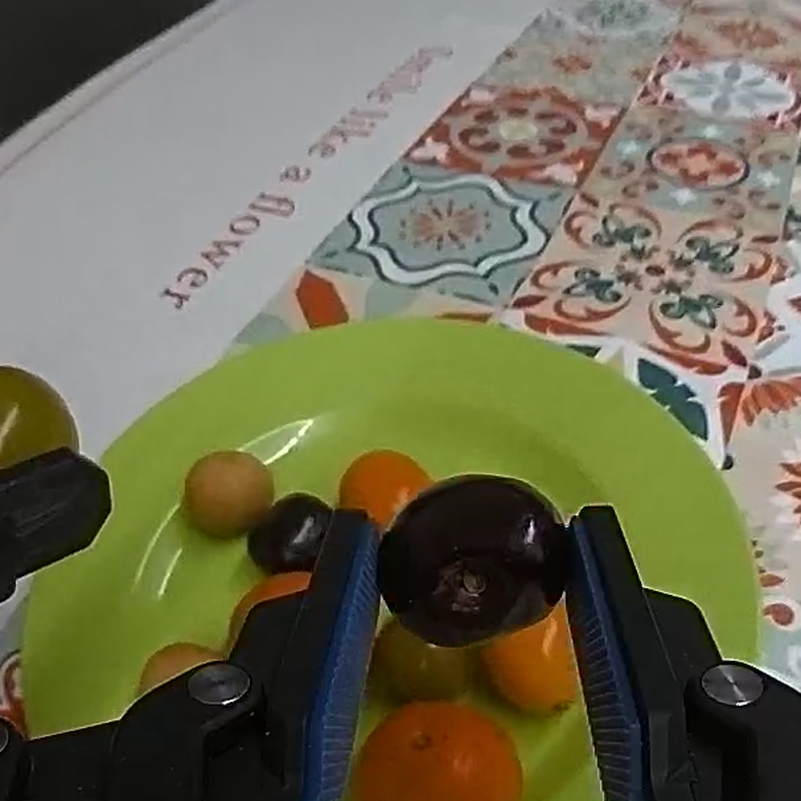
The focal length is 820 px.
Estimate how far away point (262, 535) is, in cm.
23.1
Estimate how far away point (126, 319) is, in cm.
34.7
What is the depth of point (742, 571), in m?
0.21
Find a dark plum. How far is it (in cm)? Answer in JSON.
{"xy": [477, 558], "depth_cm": 11.1}
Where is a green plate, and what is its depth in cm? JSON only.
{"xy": [633, 446], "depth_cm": 25.2}
